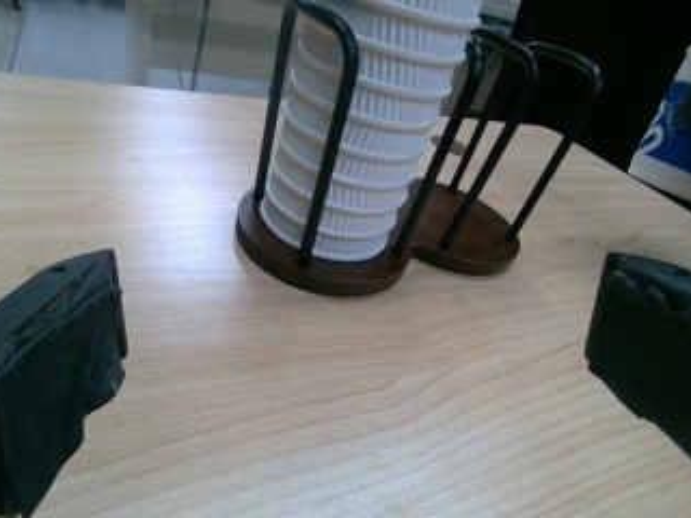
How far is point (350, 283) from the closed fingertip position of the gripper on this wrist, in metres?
0.14

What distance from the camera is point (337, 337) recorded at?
228mm

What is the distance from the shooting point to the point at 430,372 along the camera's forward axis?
0.749ft

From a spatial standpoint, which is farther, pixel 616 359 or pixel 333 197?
pixel 333 197

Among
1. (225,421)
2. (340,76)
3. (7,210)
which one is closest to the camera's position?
(225,421)

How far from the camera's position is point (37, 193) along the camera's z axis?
24.5 centimetres

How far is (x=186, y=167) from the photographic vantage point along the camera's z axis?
0.31 m

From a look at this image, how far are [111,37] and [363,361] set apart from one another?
2.90 meters

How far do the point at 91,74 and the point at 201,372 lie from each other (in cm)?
227.9

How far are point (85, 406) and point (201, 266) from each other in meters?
0.17

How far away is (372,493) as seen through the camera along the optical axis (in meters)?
0.17

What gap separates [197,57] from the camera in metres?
1.35

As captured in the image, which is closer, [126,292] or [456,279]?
[126,292]

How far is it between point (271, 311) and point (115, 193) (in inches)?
4.96

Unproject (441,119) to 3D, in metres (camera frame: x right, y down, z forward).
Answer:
(0.115, -0.168, 0.575)

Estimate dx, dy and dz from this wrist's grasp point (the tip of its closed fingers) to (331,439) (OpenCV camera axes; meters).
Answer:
(-0.006, 0.064, 0.069)

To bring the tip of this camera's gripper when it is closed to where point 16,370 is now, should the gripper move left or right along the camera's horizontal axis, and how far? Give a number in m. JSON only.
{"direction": "left", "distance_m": 0.042}

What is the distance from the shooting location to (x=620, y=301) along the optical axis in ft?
0.28

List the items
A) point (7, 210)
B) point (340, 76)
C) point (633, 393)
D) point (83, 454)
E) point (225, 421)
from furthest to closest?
point (7, 210) → point (340, 76) → point (225, 421) → point (83, 454) → point (633, 393)

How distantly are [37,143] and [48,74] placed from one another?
6.724 feet

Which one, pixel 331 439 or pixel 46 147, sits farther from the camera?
pixel 46 147

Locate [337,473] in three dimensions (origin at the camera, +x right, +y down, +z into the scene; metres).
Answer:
(-0.003, 0.079, 0.171)

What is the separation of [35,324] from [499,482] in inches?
7.23

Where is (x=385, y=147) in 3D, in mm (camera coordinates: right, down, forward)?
(18, -52, 222)

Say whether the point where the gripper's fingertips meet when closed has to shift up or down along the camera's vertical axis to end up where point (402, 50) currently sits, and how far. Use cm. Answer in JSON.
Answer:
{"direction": "up", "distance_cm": 9.2}

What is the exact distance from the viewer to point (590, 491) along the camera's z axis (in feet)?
0.66

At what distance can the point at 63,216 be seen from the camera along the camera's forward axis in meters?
0.24
